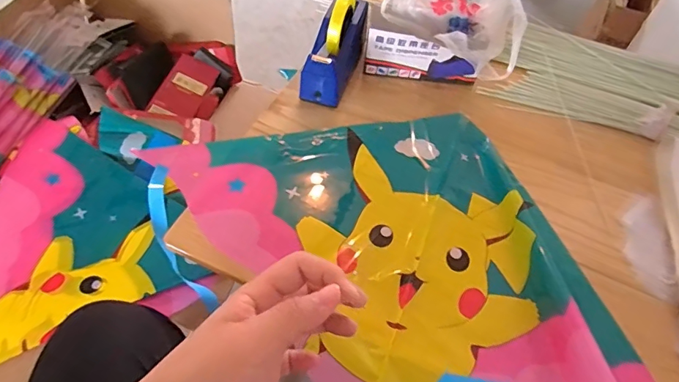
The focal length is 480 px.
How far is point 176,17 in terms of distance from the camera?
1.149 m

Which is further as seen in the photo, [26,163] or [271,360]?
[26,163]

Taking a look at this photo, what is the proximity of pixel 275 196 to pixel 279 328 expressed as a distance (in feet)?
1.533

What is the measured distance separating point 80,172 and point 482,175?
0.768 metres

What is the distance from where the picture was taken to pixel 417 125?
81.9 cm

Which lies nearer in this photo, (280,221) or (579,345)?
(579,345)

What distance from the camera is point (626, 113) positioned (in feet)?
2.727

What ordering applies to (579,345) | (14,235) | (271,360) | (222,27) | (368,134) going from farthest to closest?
(222,27) → (14,235) → (368,134) → (579,345) → (271,360)

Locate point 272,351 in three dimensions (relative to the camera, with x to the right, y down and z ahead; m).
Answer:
(-0.039, 0.092, 0.278)

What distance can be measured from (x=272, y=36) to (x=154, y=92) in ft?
3.340

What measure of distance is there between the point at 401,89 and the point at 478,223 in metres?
0.310

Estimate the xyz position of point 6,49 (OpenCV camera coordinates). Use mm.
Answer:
(-695, -296, 970)

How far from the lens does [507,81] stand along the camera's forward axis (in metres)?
0.904

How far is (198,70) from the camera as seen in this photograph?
115.0cm

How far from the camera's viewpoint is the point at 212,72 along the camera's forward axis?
1.157 meters

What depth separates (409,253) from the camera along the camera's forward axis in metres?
0.682

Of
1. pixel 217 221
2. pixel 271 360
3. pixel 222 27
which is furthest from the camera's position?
pixel 222 27

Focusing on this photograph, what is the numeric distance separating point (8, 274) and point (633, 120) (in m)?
1.157

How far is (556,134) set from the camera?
2.767 feet

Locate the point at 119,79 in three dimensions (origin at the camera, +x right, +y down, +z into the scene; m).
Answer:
(-0.491, -0.250, 1.045)

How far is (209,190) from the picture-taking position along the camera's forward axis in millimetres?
723

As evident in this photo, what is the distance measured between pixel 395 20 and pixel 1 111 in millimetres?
795

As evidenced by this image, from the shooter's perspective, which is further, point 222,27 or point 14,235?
point 222,27
